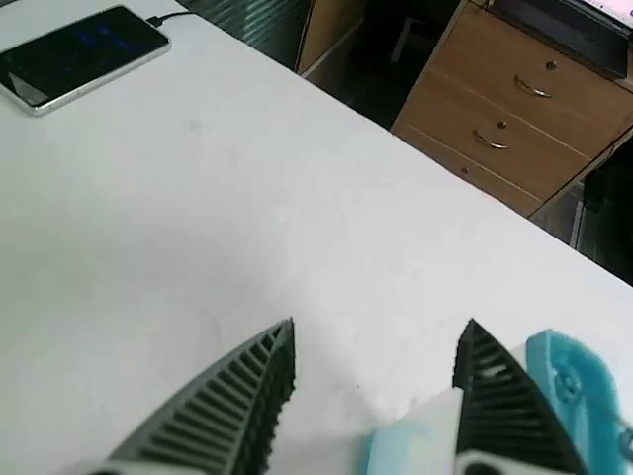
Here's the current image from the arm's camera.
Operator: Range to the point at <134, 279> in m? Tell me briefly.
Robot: The depth of the point at <134, 279> is 0.319 meters.
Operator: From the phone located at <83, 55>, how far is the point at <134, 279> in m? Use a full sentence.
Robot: The vector from the phone located at <83, 55> to the point at <134, 279> has a length of 0.200 meters.
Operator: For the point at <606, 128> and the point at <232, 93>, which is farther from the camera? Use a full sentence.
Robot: Of the point at <606, 128> and the point at <232, 93>, the one farther from the camera is the point at <606, 128>.
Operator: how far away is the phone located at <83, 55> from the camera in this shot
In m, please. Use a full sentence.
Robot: Looking through the camera, the phone located at <83, 55> is about 0.377 meters away.
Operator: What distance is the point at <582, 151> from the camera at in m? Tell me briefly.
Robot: The depth at the point at <582, 151> is 1.076 meters.
